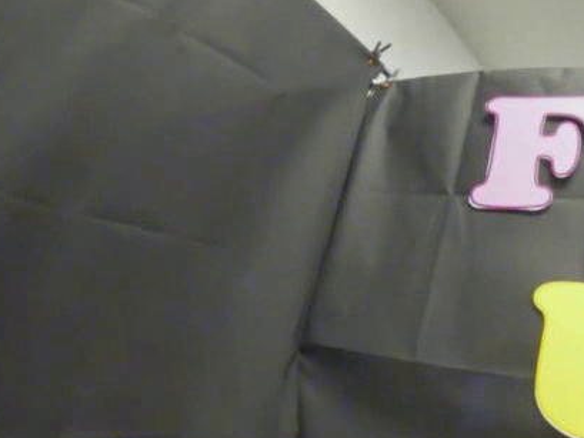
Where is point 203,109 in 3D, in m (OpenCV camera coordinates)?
(-0.213, -0.269, 0.968)

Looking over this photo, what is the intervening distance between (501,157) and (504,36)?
233.9cm

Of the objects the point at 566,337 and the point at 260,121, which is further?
the point at 260,121

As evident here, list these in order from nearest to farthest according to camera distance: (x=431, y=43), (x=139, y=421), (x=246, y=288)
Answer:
1. (x=139, y=421)
2. (x=246, y=288)
3. (x=431, y=43)

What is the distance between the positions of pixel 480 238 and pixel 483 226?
36 mm

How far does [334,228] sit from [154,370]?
2.050ft

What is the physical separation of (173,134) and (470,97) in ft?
2.58

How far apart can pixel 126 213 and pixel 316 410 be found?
632mm

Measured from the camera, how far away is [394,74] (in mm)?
1520

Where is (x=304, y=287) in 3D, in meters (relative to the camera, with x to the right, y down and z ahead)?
(0.031, 0.188, 1.122)

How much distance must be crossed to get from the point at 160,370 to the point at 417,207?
28.33 inches

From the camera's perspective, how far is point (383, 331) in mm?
962

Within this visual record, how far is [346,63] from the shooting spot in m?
1.35

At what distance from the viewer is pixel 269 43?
1111 mm

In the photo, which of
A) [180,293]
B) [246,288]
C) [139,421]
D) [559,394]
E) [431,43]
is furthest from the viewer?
[431,43]

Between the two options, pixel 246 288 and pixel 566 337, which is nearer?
pixel 566 337

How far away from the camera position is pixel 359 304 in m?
1.04

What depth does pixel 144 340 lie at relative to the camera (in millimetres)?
812

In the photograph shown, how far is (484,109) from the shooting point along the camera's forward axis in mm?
1111

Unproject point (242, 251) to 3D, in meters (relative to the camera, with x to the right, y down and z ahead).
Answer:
(-0.112, 0.076, 1.012)

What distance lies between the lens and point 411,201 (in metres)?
1.11

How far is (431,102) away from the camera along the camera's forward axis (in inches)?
49.51
